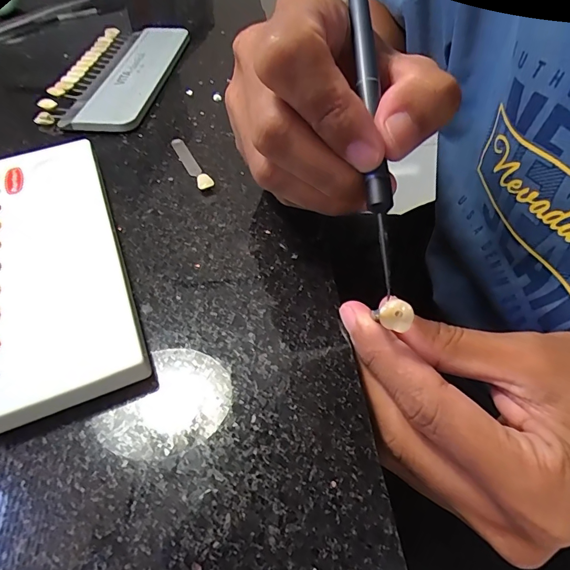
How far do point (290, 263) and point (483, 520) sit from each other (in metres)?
0.116

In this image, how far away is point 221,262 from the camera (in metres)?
0.183

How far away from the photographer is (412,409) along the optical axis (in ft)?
0.442

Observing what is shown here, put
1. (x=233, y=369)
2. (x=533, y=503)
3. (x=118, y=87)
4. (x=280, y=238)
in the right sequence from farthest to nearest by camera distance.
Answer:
1. (x=118, y=87)
2. (x=280, y=238)
3. (x=233, y=369)
4. (x=533, y=503)

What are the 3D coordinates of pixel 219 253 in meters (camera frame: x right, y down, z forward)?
(-0.030, -0.014, 0.186)

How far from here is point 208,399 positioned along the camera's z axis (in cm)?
14.3

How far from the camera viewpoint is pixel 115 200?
0.688 feet

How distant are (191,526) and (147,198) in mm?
153

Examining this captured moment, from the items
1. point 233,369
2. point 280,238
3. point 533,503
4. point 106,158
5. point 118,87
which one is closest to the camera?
point 533,503

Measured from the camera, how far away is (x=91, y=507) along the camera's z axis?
0.122 metres

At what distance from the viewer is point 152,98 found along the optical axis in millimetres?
272

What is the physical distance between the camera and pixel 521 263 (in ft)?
0.885

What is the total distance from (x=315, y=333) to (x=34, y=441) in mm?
102

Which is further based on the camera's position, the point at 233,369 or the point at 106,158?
the point at 106,158

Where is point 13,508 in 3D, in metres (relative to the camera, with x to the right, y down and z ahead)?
(-0.080, 0.066, 0.123)

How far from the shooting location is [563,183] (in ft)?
0.738

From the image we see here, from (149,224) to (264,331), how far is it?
0.084m

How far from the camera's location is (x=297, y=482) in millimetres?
125

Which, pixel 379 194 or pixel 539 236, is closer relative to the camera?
pixel 379 194

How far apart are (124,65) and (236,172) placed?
15.4 cm

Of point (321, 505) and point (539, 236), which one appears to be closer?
point (321, 505)

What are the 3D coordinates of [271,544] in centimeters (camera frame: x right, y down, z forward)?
(-0.4, 7.2, 11.5)

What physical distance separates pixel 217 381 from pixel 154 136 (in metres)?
0.170
